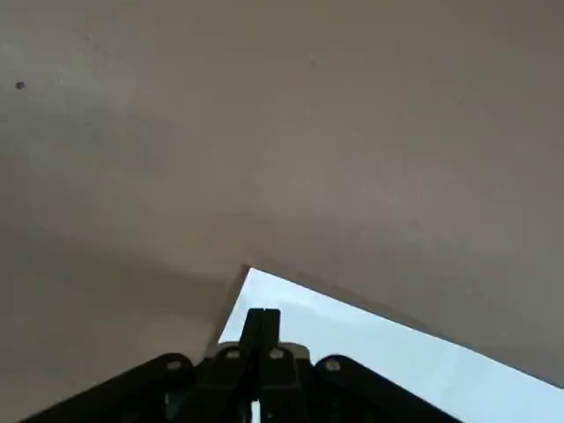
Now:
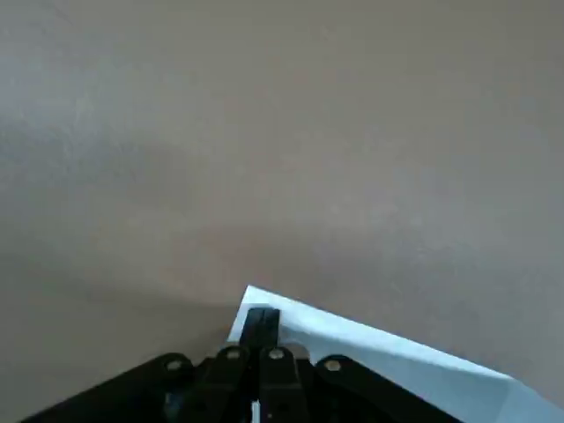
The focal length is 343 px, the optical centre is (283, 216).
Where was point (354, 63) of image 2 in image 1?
[353, 74]
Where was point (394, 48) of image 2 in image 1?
[388, 63]
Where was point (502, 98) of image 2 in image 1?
[480, 112]
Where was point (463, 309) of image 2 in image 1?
[433, 294]
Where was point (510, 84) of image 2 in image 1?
[488, 100]
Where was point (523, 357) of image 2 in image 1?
[481, 336]
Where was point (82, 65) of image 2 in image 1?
[112, 65]
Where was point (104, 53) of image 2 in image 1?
[132, 54]
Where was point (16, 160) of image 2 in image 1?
[52, 147]
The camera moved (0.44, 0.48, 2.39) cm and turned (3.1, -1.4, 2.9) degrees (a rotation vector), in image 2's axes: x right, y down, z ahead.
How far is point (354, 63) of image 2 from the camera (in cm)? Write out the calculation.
Same point in image 1: (353, 74)
Lens distortion: small
With the camera's turn undone = (353, 74) rotated by (-3.1, 1.4, -2.9) degrees = (354, 91)
Shift in y = 91 − 63 = 28 px
Pixels from centre = 91 − 216 = -125 px
Depth = (focal length × move down − pixels from centre × move ahead) ÷ shift = (343 × 0.48 − (-125) × 2.39) ÷ 28 = (164.64 − (-298.75)) ÷ 28 = 463.39 ÷ 28 = 16.5 cm
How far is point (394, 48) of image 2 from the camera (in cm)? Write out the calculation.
Same point in image 1: (388, 63)
Lens distortion: small
With the camera's turn undone = (388, 63) rotated by (-3.1, 1.4, -2.9) degrees = (387, 79)
Shift in y = 79 − 48 = 31 px
Pixels from centre = 79 − 216 = -137 px
Depth = (focal length × move down − pixels from centre × move ahead) ÷ shift = (343 × 0.48 − (-137) × 2.39) ÷ 31 = (164.64 − (-327.43)) ÷ 31 = 492.07 ÷ 31 = 15.9 cm
